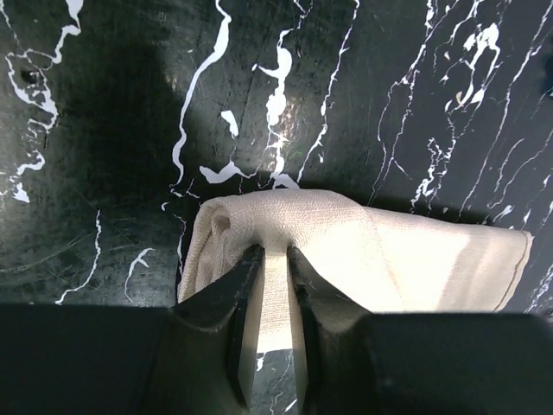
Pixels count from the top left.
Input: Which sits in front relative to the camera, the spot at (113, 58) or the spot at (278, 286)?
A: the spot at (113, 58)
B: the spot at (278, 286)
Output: A: the spot at (113, 58)
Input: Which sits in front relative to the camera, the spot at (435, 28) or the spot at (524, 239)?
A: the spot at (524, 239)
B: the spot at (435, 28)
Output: B: the spot at (435, 28)
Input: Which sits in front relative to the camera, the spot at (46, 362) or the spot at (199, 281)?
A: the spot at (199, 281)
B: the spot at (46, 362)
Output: B: the spot at (46, 362)
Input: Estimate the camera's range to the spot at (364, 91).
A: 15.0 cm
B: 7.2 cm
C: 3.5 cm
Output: A: 15.0 cm
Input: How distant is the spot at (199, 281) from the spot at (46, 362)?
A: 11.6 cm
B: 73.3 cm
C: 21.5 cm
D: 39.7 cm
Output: A: 11.6 cm
